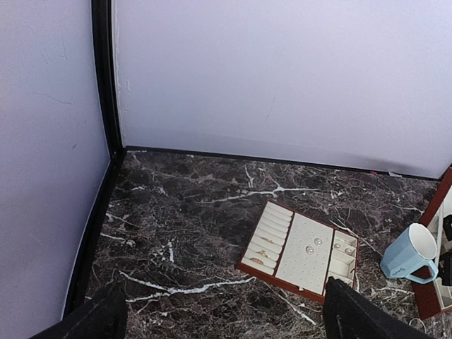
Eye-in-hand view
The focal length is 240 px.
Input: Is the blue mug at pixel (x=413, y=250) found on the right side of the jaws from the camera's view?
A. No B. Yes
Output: B
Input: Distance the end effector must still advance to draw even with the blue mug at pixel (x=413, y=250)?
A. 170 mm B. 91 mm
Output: A
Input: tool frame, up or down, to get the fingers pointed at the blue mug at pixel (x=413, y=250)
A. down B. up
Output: A
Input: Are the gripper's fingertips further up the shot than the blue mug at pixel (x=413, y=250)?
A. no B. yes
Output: A
